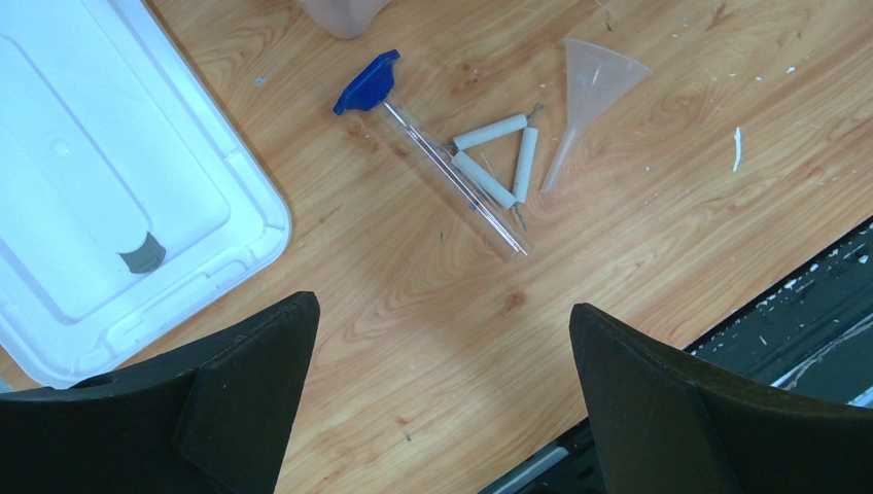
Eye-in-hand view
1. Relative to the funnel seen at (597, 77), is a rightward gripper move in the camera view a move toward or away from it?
toward
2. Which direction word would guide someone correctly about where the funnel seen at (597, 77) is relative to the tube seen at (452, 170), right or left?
right
